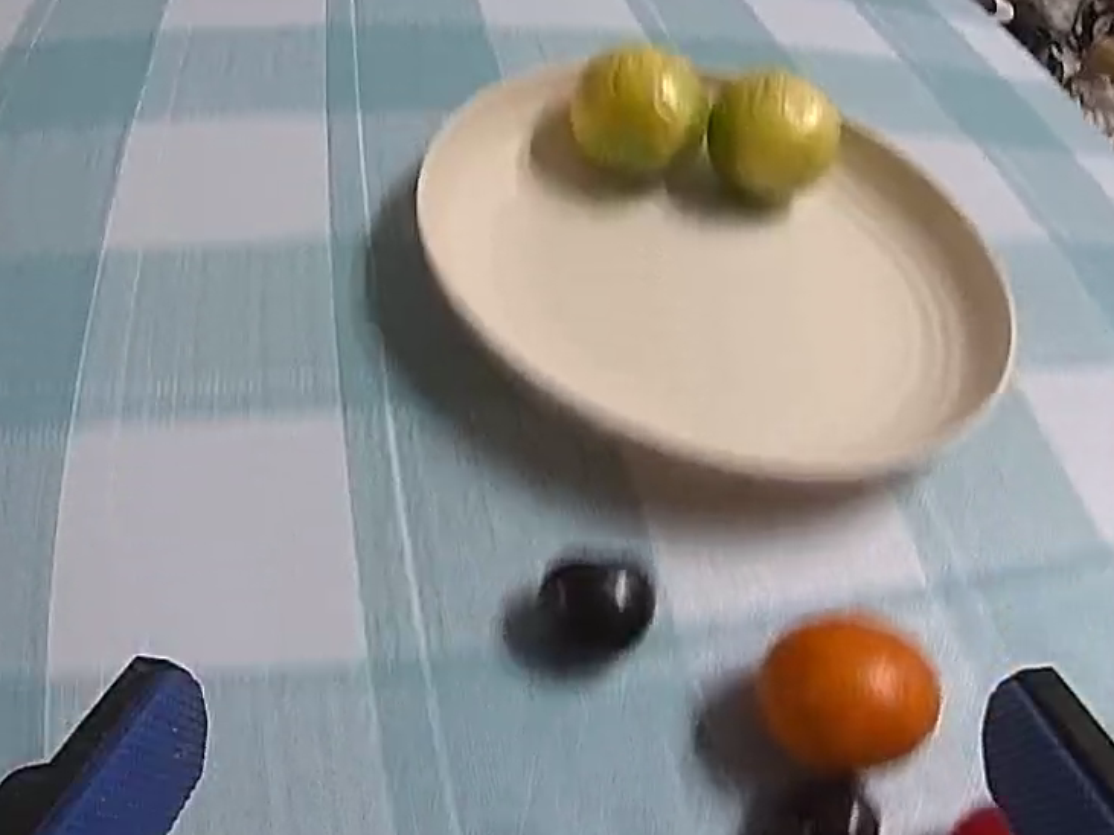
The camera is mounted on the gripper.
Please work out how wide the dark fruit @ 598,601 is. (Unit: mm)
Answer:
26 millimeters.
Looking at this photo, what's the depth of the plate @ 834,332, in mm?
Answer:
301 millimeters.
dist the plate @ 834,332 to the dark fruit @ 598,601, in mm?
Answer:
142 millimeters.
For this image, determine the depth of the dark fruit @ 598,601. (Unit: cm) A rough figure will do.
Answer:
20 centimeters.
